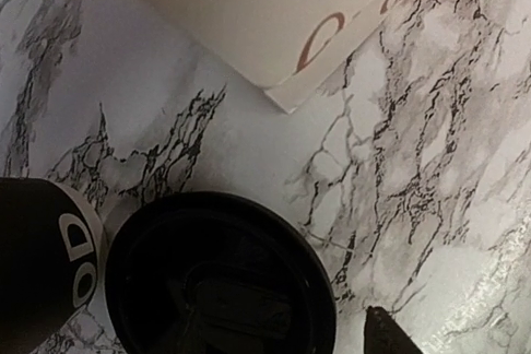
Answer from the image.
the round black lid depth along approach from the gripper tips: 2.9 cm.
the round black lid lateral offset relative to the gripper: Left 2.4 cm.
